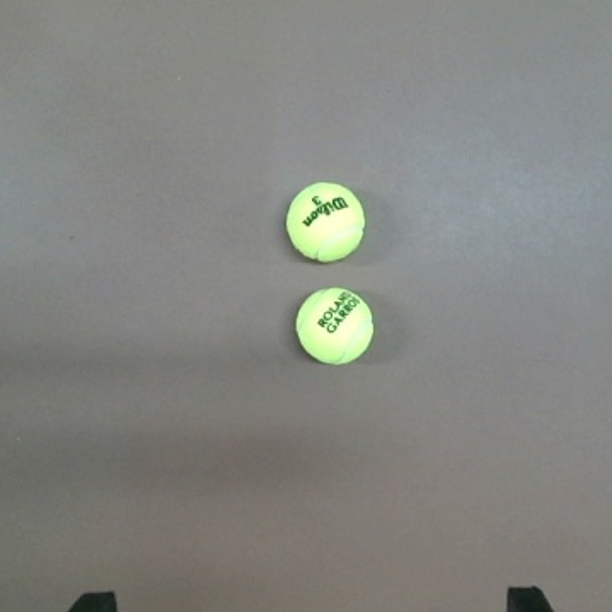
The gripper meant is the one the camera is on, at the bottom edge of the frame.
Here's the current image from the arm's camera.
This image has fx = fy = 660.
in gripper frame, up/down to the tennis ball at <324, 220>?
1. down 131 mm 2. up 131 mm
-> 2.
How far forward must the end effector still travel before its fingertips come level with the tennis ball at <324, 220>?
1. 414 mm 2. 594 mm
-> 1.
